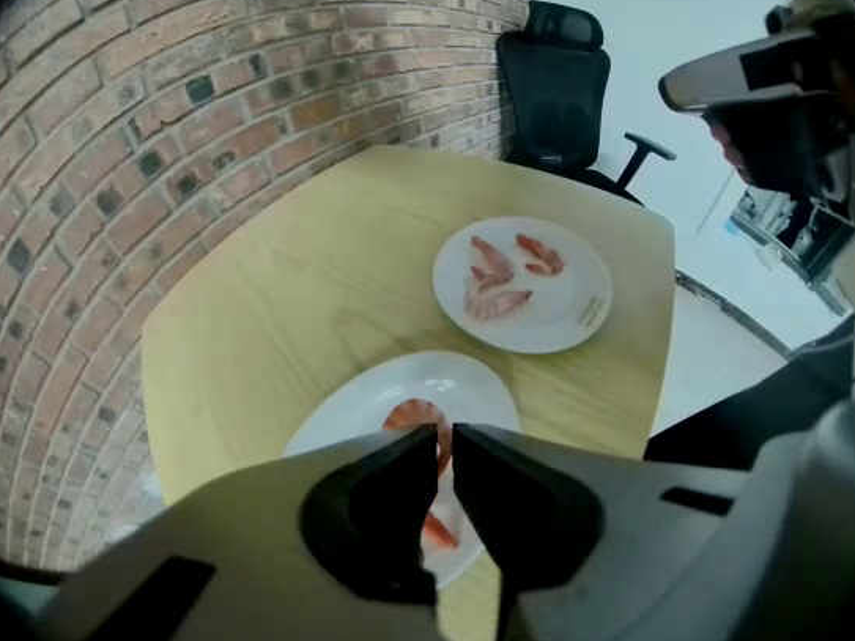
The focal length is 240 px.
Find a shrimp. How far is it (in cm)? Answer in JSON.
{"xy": [498, 304], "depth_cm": 18.5}
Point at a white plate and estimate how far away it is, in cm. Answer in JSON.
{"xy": [566, 307], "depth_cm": 18.0}
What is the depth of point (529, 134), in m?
0.79
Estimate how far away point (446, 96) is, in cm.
58.7
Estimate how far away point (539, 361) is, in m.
0.16
